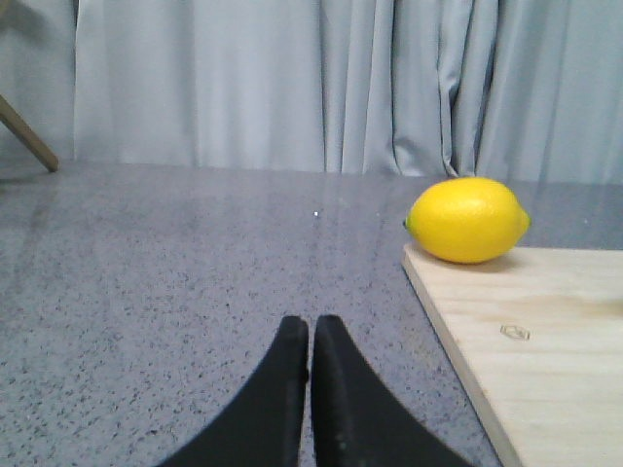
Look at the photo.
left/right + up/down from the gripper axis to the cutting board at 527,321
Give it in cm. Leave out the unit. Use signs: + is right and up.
+14, -10
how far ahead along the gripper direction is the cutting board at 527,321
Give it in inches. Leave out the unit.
7
